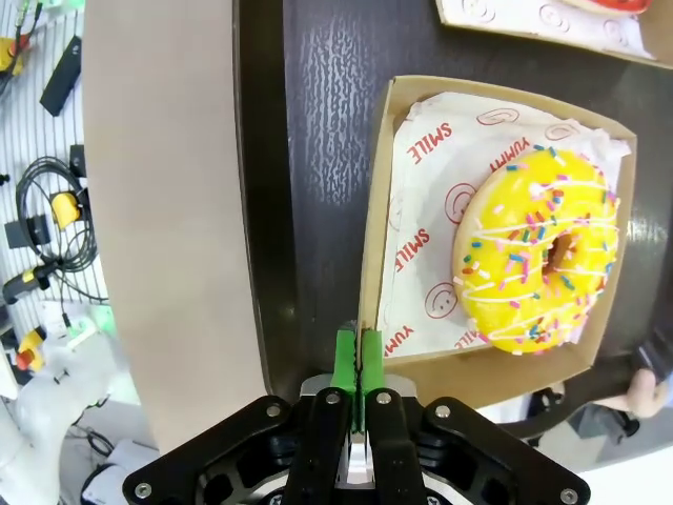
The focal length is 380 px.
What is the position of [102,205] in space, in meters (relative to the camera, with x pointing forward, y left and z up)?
(0.437, 0.320, 0.073)

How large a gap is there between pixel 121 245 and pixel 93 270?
273 mm

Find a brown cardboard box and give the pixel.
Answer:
(391, 226)

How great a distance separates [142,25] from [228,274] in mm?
336

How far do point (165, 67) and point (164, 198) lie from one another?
0.160m

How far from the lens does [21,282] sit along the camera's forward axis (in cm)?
61.9

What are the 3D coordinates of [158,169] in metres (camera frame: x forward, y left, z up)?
(0.417, 0.223, 0.110)

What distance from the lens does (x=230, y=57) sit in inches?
14.63

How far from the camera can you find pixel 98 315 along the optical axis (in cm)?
66.1

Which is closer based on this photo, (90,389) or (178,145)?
(178,145)

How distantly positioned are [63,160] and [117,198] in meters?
0.296

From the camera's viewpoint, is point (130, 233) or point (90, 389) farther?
point (90, 389)

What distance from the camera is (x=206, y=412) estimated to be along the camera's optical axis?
51.8 cm

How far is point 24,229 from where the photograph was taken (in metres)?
0.599

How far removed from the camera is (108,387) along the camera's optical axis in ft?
2.122

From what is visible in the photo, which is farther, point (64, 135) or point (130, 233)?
point (64, 135)

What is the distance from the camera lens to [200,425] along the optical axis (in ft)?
1.733

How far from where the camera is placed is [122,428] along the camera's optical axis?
1.821m
